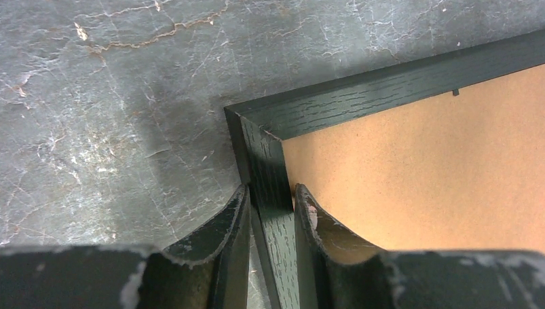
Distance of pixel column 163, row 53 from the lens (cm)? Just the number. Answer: 13.2
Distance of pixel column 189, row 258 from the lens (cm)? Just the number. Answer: 6.5
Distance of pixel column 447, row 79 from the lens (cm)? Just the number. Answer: 16.6
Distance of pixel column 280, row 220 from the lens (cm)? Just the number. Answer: 14.8
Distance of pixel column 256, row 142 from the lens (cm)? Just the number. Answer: 13.4
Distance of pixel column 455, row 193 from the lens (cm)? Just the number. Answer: 20.0
